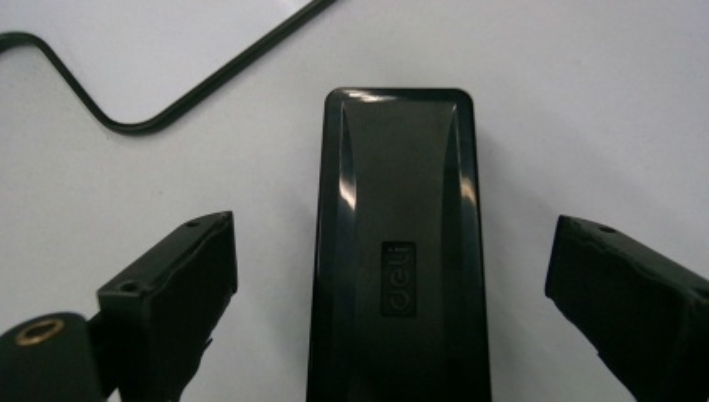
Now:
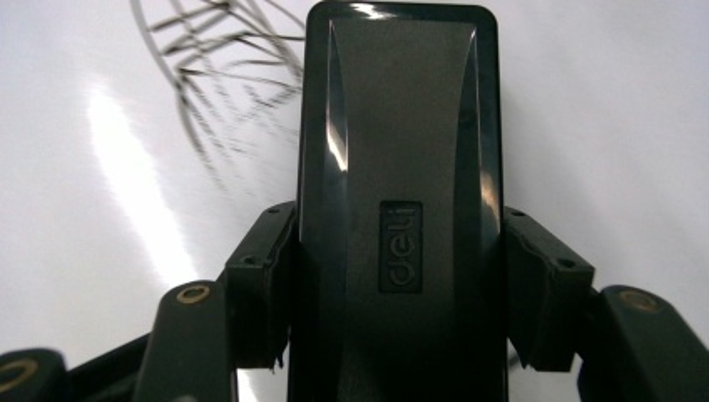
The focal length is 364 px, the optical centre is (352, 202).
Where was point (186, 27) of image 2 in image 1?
out of view
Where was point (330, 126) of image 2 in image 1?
moved
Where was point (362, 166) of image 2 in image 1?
moved
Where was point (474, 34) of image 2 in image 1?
moved
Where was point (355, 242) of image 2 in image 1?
moved
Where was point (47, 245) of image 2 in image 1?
out of view
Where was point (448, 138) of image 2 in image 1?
moved
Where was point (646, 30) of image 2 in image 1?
out of view
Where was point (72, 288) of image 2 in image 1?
out of view
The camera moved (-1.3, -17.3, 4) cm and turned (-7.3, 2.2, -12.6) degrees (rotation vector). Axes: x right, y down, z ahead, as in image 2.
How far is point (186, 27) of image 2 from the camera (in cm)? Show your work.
Match in image 1: out of view, so can't triangulate
Depth by eye ≈ 11.8 cm
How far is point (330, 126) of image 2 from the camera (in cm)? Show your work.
Match in image 1: it moved, so can't triangulate
Depth by eye ≈ 7.8 cm
